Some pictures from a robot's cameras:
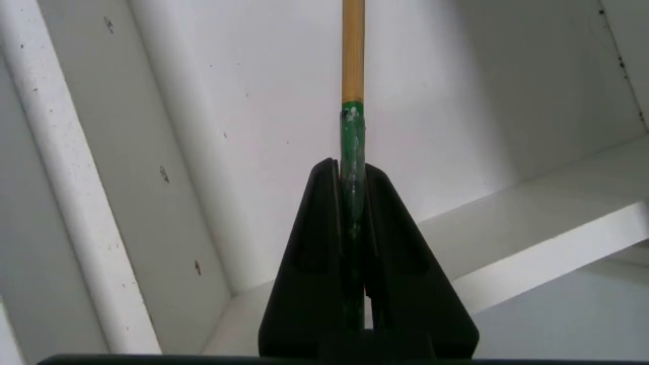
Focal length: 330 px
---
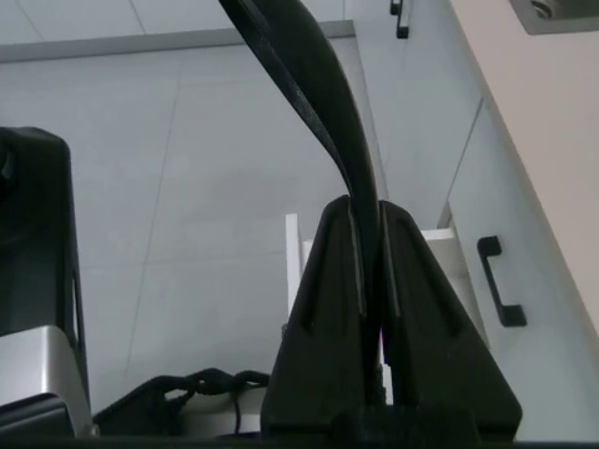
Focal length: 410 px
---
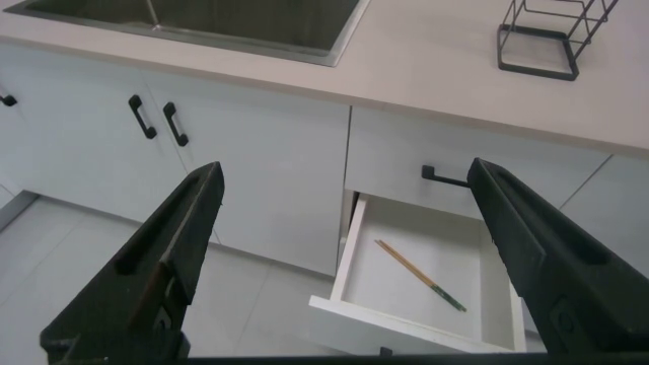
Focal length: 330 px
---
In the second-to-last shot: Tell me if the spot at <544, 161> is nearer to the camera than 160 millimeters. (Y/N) N
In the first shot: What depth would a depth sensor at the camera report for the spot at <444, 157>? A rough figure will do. About 284 millimeters.
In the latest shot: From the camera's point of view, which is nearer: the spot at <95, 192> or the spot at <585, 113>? the spot at <585, 113>
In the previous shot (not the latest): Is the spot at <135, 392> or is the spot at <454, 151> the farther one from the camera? The spot at <135, 392> sits farther back.
